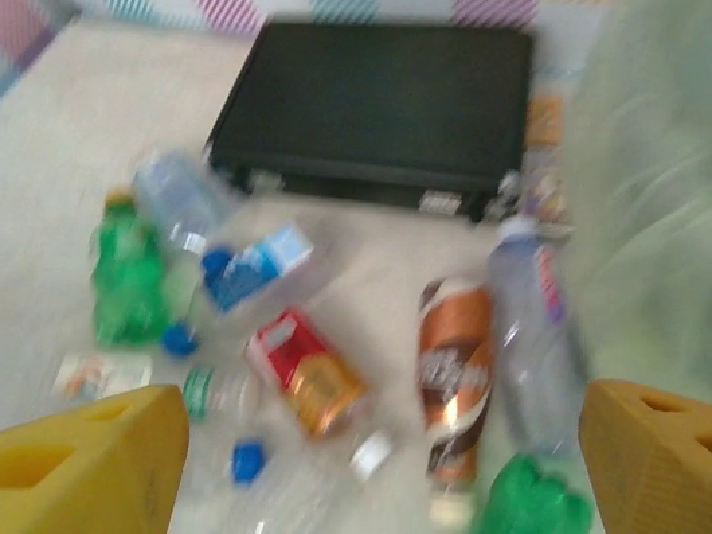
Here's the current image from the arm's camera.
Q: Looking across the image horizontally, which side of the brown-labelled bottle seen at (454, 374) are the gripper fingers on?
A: Left
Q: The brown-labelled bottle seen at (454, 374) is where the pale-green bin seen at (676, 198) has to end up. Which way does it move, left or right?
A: Left
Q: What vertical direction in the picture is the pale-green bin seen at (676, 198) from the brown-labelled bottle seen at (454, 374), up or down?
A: Up
